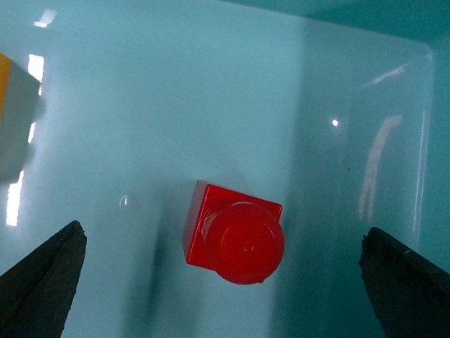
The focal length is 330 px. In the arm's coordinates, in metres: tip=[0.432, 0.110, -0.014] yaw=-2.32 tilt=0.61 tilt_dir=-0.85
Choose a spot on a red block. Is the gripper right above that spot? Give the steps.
Red block: at (233, 235)
Where the gripper would land: (218, 220)
Gap right in the picture: about 0.005 m
Gap up in the picture: about -0.004 m
Picture right, in the arm's axes = (cos(yaw), sin(yaw)) = (cos(-2.32), sin(-2.32)) = (-0.681, -0.732)
Picture up, in the arm's axes = (-sin(yaw), cos(yaw)) = (0.732, -0.681)
Move = gap right * picture right + gap up * picture up = 0.005 * (-0.681, -0.732) + (-0.004) * (0.732, -0.681) = (-0.006, -0.001) m
Target = tip + move = (0.432, 0.110) + (-0.006, -0.001) = (0.426, 0.109) m
Distance to move = sqrt((-0.006)^2 + (-0.001)^2) = 0.006 m
Lined up (within 0.02 m)? 0.006 < 0.02, so yes
